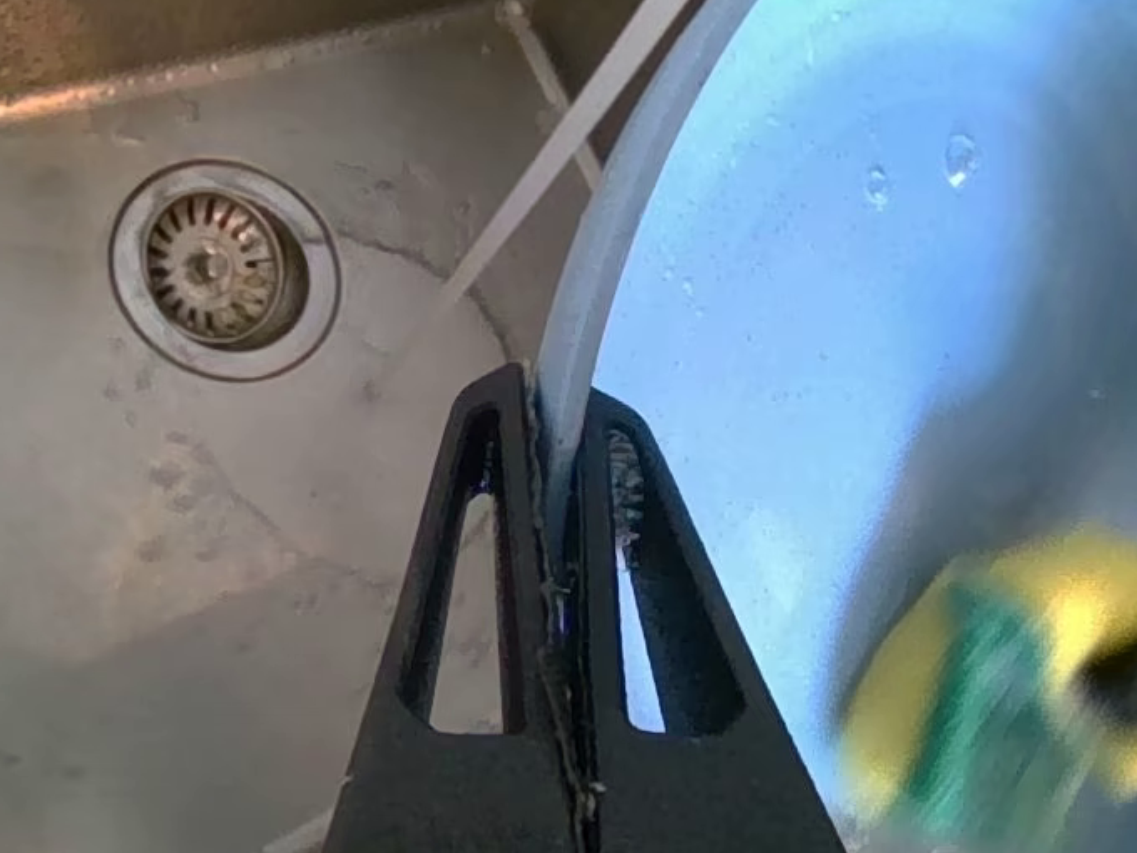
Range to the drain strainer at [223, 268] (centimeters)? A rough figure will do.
approximately 55 centimeters
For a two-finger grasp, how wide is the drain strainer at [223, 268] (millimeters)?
approximately 113 millimeters
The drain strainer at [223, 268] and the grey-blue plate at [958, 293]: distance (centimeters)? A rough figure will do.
approximately 40 centimeters
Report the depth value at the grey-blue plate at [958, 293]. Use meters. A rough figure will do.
approximately 0.20 meters
